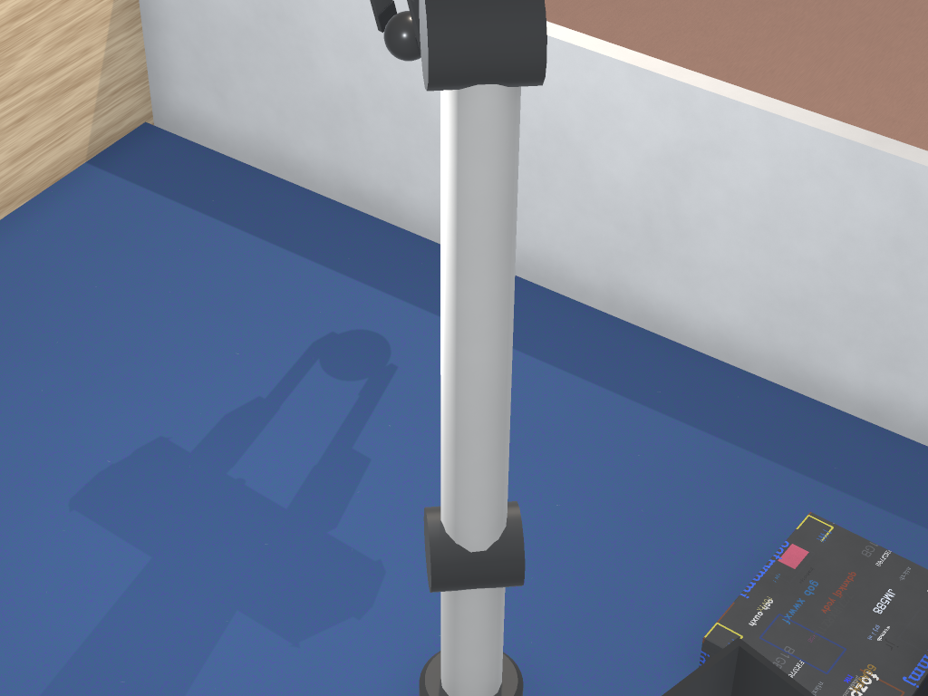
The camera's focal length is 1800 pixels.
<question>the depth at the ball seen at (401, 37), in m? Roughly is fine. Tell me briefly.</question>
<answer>That's 1.5 metres.</answer>
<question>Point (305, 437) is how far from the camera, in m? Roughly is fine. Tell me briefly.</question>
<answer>Point (305, 437) sits about 1.5 metres away.</answer>
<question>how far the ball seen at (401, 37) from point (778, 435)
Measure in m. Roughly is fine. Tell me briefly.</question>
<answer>It's about 0.5 metres.</answer>
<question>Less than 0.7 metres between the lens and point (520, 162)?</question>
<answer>Nope.</answer>
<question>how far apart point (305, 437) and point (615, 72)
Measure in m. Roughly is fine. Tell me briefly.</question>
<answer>Looks like 0.4 metres.</answer>
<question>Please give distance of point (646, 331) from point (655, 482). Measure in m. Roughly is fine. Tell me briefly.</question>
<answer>approx 0.2 metres</answer>
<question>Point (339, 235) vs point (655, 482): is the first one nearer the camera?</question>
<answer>Nope.</answer>
